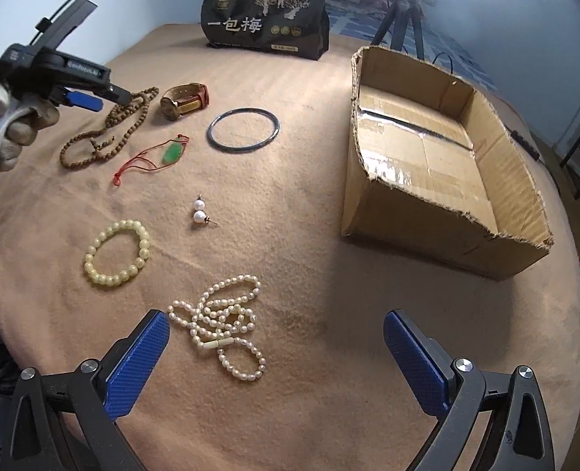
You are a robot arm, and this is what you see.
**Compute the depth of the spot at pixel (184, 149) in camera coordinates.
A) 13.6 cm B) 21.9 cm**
B

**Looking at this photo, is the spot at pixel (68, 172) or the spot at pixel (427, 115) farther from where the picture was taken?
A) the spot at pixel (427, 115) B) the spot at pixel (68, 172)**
A

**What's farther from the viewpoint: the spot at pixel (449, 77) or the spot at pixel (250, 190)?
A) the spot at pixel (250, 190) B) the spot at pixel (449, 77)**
B

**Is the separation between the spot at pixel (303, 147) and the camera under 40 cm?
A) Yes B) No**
A

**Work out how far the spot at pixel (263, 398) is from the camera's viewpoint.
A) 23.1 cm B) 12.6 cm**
B

